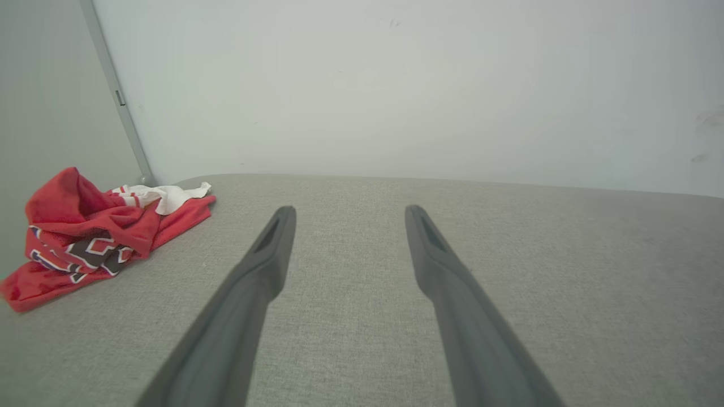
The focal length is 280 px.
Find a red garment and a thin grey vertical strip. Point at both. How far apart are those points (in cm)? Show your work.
Red garment: at (91, 233), depth ≈ 26.0 cm
Thin grey vertical strip: at (109, 71), depth ≈ 63.3 cm
Offset in the image plane ≈ 47.2 cm
Depth offset = 63.3 - 26.0 = 37.3 cm
Straight-line distance = √(offset in the image plane² + depth offset²) = √(47.2² + 37.3²) = 60.2 cm
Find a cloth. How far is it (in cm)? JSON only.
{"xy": [139, 195], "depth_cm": 32.3}
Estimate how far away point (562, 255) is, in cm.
30.6
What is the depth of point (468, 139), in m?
0.654
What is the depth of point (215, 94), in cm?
66.1
